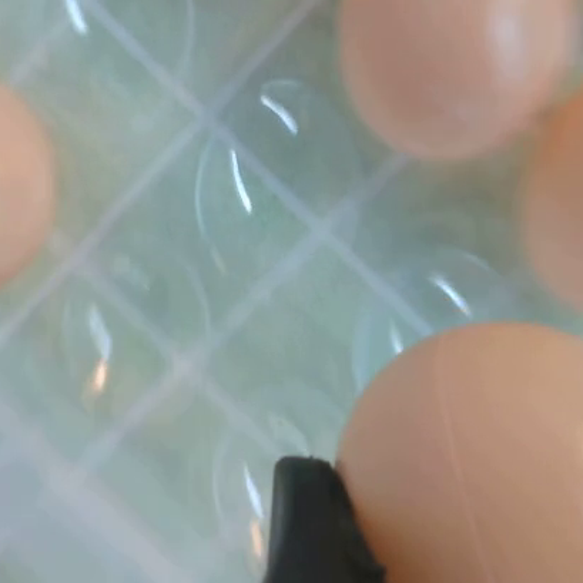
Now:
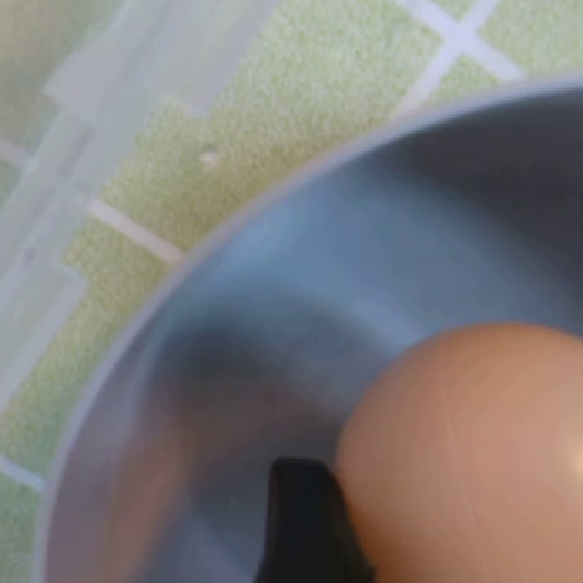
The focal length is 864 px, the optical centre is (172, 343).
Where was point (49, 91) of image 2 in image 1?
out of view
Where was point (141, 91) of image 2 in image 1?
out of view
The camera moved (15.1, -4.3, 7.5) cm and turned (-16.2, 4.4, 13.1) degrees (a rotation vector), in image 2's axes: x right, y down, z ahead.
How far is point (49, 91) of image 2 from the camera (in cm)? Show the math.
Same point in image 1: out of view, so can't triangulate
Estimated depth ~ 13.5 cm
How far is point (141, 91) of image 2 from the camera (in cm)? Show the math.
Same point in image 1: out of view, so can't triangulate
Estimated depth ~ 13.5 cm
